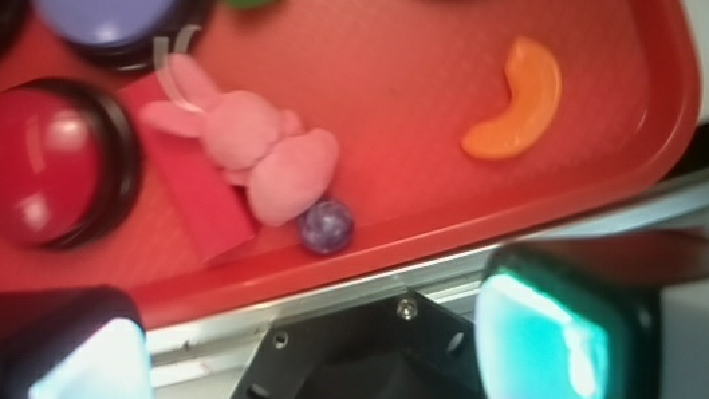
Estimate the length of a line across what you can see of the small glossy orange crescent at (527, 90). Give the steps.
Real size ≈ 5.8 cm
Opposite edges: (491, 160), (549, 50)
Apparent size = √((549 - 491)² + (160 - 50)²) = 124 px
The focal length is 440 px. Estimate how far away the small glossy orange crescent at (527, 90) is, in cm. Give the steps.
Distance from the camera = focal length × real size / apparent size = 440 × 5.8 / 124 = 20.6 cm
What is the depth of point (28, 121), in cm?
18.5
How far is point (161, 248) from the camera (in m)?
0.22
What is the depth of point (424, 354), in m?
0.19
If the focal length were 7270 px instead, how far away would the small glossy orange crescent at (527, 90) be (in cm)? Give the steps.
Distance from the camera = focal length × real size / apparent size = 7270 × 5.8 / 124 = 340.0 cm
